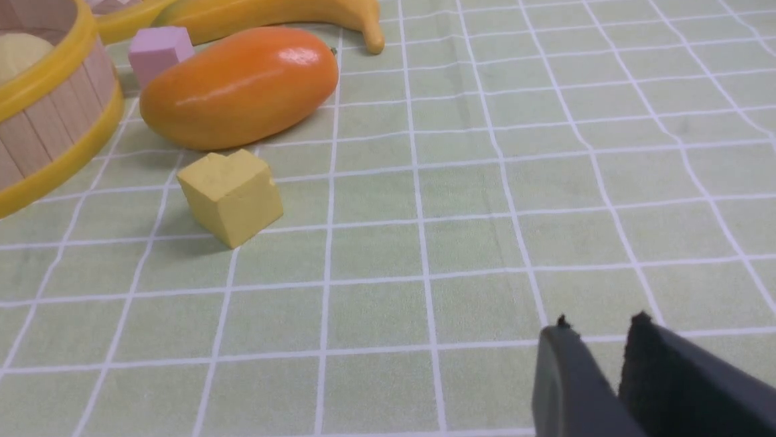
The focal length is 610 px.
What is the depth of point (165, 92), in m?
0.364
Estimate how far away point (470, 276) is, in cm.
29.2
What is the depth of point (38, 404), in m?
0.263
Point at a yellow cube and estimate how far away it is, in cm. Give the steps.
Pixel: (229, 188)
Endpoints: (209, 153), (255, 234)
Apparent span = √((255 − 209)² + (234 − 153)²) = 93 px
Real span ≈ 5.0 cm
Distance = focal length × real span / apparent span = 610 × 5.0 / 93 = 32.8 cm
